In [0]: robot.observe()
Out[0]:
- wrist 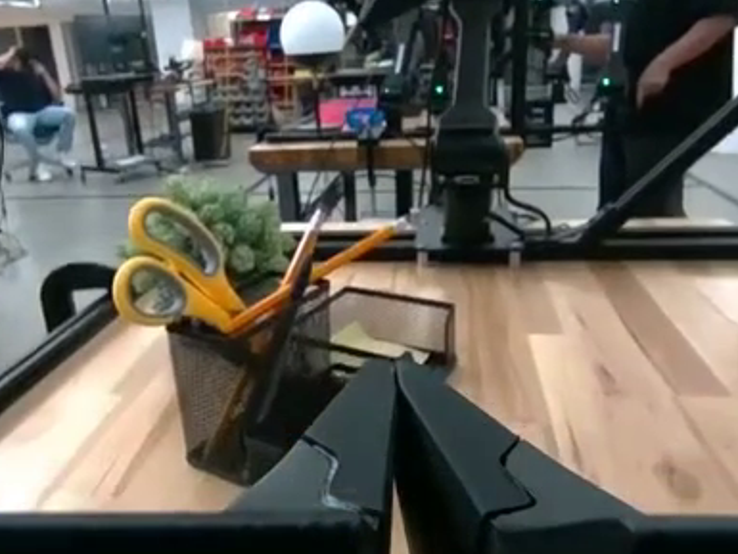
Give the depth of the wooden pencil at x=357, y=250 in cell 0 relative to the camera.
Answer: 0.43 m
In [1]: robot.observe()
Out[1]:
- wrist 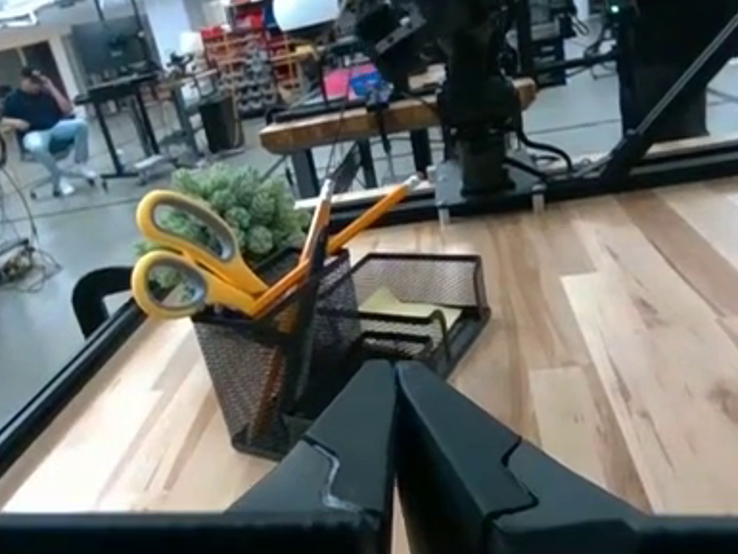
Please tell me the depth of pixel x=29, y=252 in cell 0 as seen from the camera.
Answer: 3.85 m
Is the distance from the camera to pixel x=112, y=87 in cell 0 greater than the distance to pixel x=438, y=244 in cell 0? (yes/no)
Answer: yes
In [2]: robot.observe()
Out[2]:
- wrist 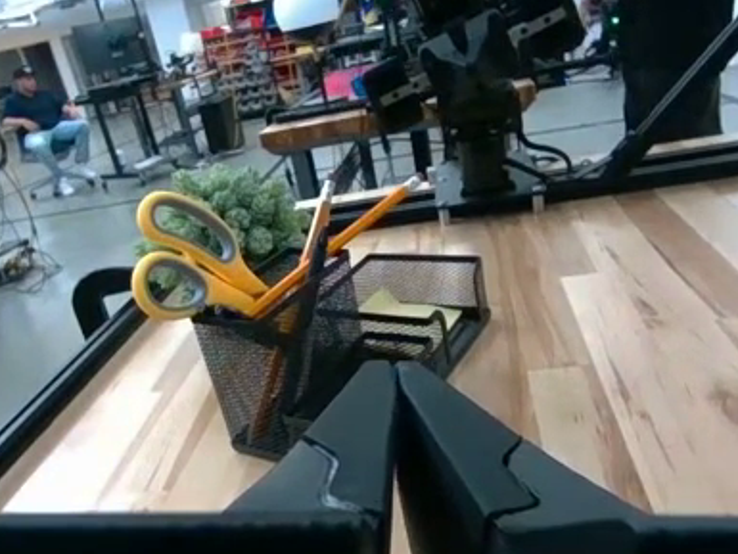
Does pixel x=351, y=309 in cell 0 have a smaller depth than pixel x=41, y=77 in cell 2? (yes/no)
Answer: yes
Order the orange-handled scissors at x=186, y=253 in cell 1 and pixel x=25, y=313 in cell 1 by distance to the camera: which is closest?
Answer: the orange-handled scissors at x=186, y=253 in cell 1
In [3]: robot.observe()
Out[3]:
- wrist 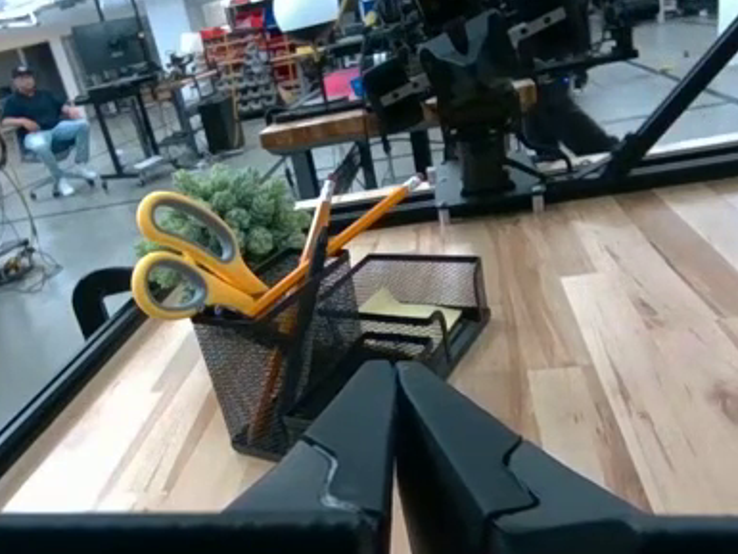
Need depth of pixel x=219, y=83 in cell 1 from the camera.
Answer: 4.67 m
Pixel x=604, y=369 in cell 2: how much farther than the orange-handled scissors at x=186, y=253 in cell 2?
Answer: 0.06 m
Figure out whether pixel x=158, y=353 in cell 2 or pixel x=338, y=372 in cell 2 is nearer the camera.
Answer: pixel x=338, y=372 in cell 2
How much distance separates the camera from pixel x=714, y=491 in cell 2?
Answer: 0.30 m
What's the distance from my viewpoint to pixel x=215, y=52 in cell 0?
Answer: 4.61 m
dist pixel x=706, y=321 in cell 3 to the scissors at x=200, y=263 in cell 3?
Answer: 0.34 m
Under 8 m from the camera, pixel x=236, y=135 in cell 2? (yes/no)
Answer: yes
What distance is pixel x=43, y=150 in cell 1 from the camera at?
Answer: 4.62 m
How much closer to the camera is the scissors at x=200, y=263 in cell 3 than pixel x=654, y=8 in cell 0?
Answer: 1.40 m
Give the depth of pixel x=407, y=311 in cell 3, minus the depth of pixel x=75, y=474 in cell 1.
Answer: 0.13 m
